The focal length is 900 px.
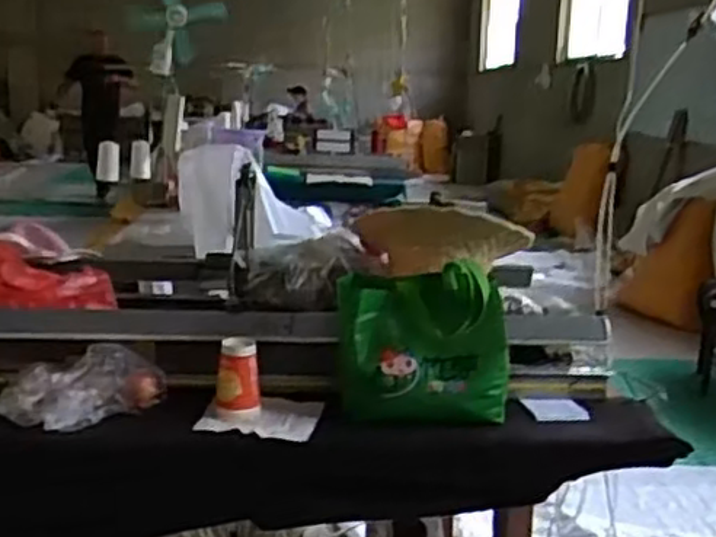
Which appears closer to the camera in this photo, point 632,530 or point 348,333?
point 348,333

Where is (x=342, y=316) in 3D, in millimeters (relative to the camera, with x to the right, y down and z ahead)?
(-23, 72, 1361)

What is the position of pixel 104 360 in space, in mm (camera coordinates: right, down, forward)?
(-376, 136, 1336)

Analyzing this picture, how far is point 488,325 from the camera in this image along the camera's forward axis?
1344 millimetres

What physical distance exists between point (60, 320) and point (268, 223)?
1.13 meters

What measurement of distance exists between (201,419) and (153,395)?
0.09 meters

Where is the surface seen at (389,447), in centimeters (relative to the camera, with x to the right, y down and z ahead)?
(4.9, 27.9, 141.0)

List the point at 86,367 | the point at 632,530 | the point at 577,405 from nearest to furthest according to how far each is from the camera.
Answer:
the point at 86,367
the point at 577,405
the point at 632,530

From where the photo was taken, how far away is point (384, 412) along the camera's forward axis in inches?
54.07

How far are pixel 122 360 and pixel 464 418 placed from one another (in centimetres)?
52.5

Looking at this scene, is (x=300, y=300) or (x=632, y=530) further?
(x=632, y=530)

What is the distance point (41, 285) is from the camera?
1.52m

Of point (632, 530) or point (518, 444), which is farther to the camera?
point (632, 530)

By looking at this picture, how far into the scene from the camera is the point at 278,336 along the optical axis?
1455 mm

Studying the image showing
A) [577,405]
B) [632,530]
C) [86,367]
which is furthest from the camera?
[632,530]

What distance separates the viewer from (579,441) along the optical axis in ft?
4.54

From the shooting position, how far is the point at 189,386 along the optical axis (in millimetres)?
1396

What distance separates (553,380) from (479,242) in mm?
268

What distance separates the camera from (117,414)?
53.88 inches

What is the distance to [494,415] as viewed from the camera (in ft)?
4.53

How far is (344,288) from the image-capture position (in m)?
1.35

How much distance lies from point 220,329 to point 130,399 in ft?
0.59

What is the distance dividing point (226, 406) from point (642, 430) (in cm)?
66.6
